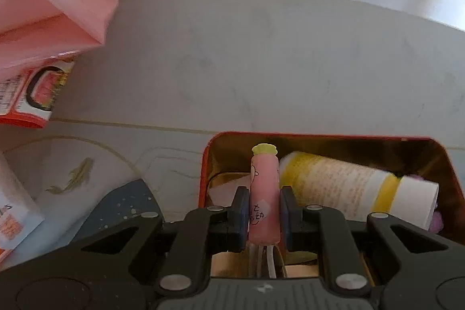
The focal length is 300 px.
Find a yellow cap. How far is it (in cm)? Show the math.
Position in the image: (261, 149)
Endpoints: (252, 149), (276, 148)
Span in pixels = sqrt((276 - 252)**2 + (149 - 148)**2) = 24 px
Physical span ~ 1.4 cm
Depth = focal length * physical span / span in pixels = 300 * 1.4 / 24 = 17.5 cm
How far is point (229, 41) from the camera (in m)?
0.360
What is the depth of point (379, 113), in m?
0.312
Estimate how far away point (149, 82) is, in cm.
30.1
